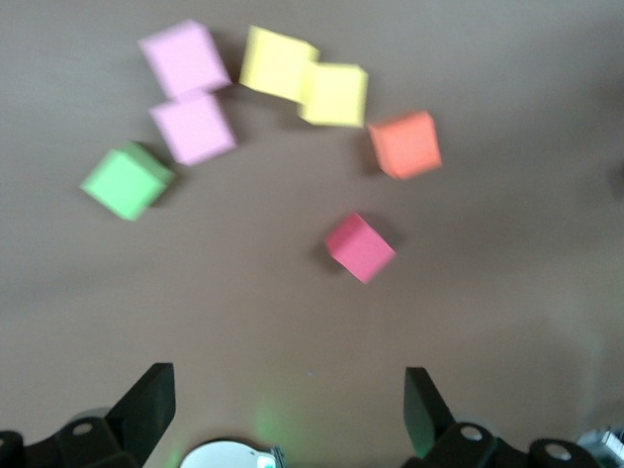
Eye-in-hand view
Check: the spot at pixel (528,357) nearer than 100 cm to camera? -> yes
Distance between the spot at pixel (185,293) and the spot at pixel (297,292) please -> Approximately 16.2 cm.
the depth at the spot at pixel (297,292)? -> Around 58.6 cm.
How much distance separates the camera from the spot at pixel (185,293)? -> Around 56.1 cm.
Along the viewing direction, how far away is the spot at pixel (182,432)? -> Approximately 64.9 cm.
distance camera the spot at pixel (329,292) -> Roughly 59.4 cm.
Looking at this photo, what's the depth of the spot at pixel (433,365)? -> It's roughly 67.5 cm from the lens.
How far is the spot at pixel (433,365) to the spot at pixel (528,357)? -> It's about 18.4 cm.
